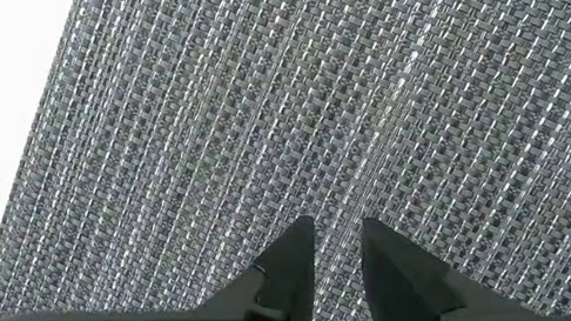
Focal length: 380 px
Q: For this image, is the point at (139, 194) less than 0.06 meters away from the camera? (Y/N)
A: N
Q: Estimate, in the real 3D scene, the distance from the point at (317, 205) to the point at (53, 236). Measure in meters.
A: Around 0.115 meters
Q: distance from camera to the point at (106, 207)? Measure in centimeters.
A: Around 16.1 centimeters
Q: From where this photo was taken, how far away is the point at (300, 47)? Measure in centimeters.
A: Around 14.3 centimeters
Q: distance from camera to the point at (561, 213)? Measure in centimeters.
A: Around 13.6 centimeters
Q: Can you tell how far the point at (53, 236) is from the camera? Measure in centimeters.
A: Around 16.7 centimeters
